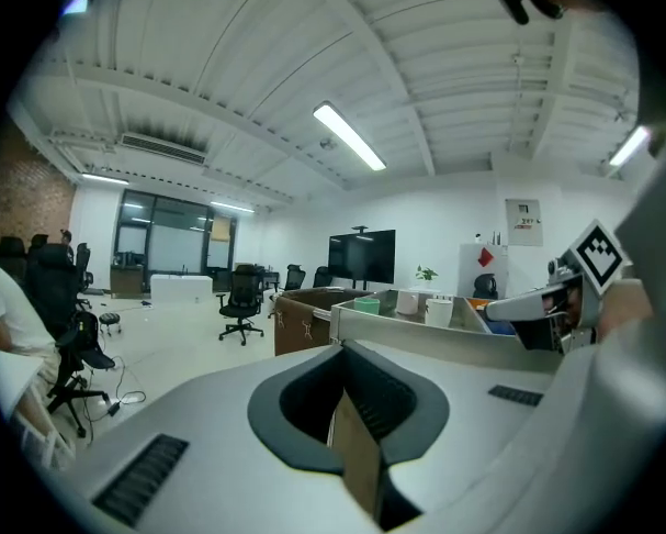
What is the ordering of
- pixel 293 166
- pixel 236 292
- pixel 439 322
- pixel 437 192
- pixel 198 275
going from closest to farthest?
1. pixel 439 322
2. pixel 437 192
3. pixel 236 292
4. pixel 293 166
5. pixel 198 275

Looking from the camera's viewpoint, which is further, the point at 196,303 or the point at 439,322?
the point at 196,303

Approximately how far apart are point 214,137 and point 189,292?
10.784ft

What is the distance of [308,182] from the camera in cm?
329.8

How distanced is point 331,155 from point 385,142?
0.873 m

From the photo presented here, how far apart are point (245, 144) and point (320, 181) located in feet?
5.328

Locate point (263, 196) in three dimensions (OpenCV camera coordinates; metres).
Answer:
(-1.685, -1.701, 3.665)

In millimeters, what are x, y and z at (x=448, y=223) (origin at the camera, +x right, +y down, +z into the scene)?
(1654, -620, 2026)

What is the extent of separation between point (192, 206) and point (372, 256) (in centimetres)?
453.6

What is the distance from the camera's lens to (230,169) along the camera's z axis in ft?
9.014

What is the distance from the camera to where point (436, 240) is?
214.3 centimetres

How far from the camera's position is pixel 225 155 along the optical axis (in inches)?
88.88

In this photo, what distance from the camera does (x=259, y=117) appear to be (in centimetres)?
152.7

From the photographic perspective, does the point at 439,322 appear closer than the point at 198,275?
Yes

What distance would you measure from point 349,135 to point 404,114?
72.6 centimetres

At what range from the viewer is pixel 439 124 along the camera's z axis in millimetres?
1334

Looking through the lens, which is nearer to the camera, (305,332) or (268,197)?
(305,332)

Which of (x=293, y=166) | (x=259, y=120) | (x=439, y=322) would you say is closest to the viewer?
(x=439, y=322)

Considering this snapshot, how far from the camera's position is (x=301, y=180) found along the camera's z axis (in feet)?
10.594

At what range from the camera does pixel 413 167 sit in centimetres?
228.7

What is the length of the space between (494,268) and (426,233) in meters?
1.136

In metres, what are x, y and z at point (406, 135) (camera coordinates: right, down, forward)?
(0.924, -1.679, 1.649)

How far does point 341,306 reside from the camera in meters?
0.413
